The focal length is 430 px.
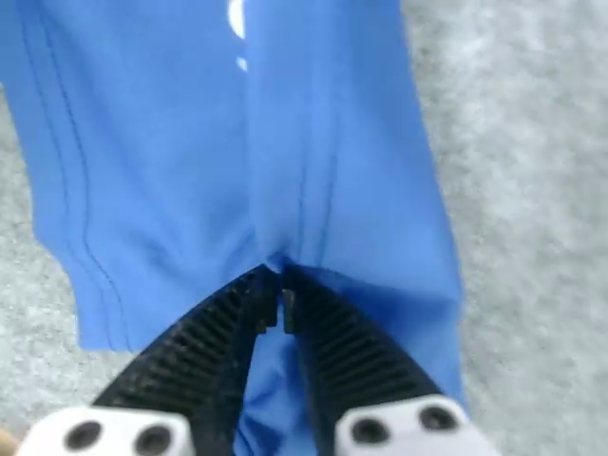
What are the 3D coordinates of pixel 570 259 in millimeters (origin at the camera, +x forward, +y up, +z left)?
(142, -12, -89)

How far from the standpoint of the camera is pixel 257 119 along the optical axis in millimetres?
123

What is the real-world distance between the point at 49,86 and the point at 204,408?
10.2cm

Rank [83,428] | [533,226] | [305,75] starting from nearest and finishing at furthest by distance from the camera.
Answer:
[83,428]
[305,75]
[533,226]

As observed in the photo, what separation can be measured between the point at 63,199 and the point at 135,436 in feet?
0.316

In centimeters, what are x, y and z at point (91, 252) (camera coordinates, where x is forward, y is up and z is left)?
(15.1, -1.0, 7.2)

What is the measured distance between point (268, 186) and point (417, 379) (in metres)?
0.070

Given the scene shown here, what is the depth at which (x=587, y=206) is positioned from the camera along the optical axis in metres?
0.133

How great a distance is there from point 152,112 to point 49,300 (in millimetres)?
88

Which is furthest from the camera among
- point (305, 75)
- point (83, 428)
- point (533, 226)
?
point (533, 226)

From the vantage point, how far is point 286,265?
141 mm

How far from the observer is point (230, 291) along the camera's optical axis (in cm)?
11.8

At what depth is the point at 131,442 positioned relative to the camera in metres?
0.071

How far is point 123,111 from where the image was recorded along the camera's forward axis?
12.4 cm

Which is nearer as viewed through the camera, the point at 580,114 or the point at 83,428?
the point at 83,428

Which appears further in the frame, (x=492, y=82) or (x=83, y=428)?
(x=492, y=82)

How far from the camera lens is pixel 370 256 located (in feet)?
0.445

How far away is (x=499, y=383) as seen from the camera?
6.65 inches

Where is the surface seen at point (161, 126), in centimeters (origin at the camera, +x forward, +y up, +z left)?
(12.5, 2.8, 4.0)

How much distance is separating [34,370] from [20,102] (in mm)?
114

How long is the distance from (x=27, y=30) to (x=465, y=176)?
131 millimetres

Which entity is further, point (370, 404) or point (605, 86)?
point (605, 86)

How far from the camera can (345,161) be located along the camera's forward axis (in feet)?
0.409
